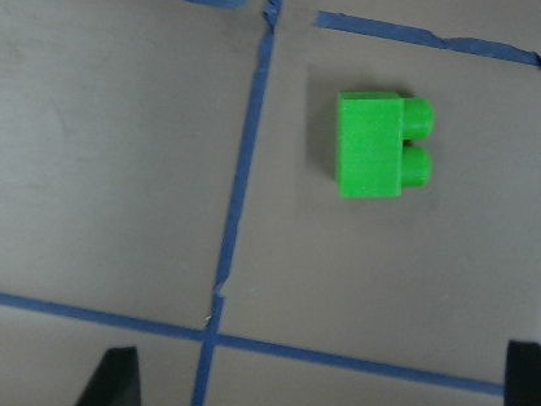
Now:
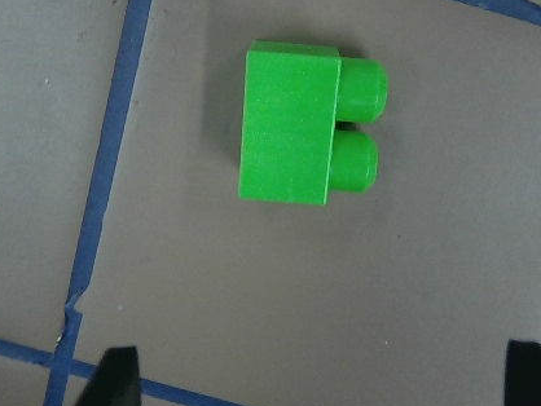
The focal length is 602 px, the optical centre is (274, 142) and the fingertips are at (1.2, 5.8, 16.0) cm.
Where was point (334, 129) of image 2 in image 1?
[402, 145]
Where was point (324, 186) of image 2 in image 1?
[397, 185]
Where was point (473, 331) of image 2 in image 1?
[505, 279]
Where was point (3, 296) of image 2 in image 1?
[166, 290]
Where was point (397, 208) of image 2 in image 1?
[446, 196]
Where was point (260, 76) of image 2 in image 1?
[350, 115]
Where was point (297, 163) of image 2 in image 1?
[378, 170]
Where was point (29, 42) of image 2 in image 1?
[185, 108]
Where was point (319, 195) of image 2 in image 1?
[394, 191]
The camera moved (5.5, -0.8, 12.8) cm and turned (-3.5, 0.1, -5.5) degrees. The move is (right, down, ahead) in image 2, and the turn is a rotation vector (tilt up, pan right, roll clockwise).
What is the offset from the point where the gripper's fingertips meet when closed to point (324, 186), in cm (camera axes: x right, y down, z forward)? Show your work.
In image 1: (397, 185)
Lens distortion: small
Corrected for the turn = (397, 185) rotated by (3.5, -0.1, 5.5) degrees = (393, 160)
Parallax in x = 393 - 324 = 69 px
Pixels from centre = 393 - 274 = 119 px
Depth = (focal length * move right - pixels from centre * move ahead) / parallax = (602 * 5.5 - 119 * 12.8) / 69 = (3311 - 1523.2) / 69 = 1787.8 / 69 = 25.9 cm
Right of the camera = (x - centre x) * depth / focal length = (324 - 274) * 25.9 / 602 = 2.2 cm
Down from the camera = (y - centre y) * depth / focal length = (186 - 142) * 25.9 / 602 = 1.9 cm
From the fingertips = (right, down, depth) - fingertips = (2.2, 1.9, 25.9) - (1.2, 5.8, 16.0) = (1.0, -3.9, 9.9) cm
If I closed now, would that point be between the fingertips? no
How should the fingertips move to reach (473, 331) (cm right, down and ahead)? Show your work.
In image 1: (505, 279)
Lens distortion: small
Corrected for the turn = (505, 279) rotated by (3.5, -0.1, 5.5) degrees = (489, 262)
Parallax in y = 262 - 331 = -69 px
Pixels from centre = 262 - 142 = 120 px
Depth = (focal length * move down - pixels from centre * move ahead) / parallax = (602 * (-0.8) - 120 * 12.8) / (-69) = (-481.6 - 1536) / (-69) = -2017.6 / (-69) = 29.2 cm
Right of the camera = (x - centre x) * depth / focal length = (473 - 274) * 29.2 / 602 = 9.7 cm
Down from the camera = (y - centre y) * depth / focal length = (331 - 142) * 29.2 / 602 = 9.2 cm
From the fingertips = (right, down, depth) - fingertips = (9.7, 9.2, 29.2) - (1.2, 5.8, 16.0) = (8.5, 3.4, 13.2) cm
If I closed now, would that point be between the fingertips? no
